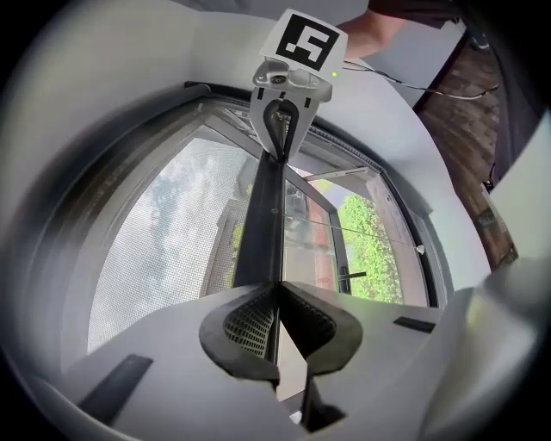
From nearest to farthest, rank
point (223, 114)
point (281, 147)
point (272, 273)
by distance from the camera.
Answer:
point (272, 273), point (281, 147), point (223, 114)

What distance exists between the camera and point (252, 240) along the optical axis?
12.2 cm

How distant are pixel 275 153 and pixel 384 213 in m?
0.545

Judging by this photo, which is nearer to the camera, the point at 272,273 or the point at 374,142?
the point at 272,273

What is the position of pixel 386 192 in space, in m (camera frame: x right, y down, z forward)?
(0.461, -0.118, 0.439)

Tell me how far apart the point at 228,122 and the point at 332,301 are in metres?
0.516

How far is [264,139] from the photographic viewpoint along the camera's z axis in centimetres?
16.4

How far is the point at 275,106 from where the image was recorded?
0.466 feet

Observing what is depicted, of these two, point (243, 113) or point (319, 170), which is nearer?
point (243, 113)

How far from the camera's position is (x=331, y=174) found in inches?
20.74

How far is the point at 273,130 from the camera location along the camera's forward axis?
0.159 meters

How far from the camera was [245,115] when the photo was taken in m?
0.344

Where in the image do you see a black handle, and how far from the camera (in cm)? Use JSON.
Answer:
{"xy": [348, 277], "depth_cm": 48.0}

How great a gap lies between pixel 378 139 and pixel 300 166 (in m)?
0.346

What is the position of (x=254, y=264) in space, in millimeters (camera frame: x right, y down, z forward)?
(-19, 40, 113)

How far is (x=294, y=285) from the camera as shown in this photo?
0.322ft

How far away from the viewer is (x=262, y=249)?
0.121 metres

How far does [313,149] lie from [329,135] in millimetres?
78
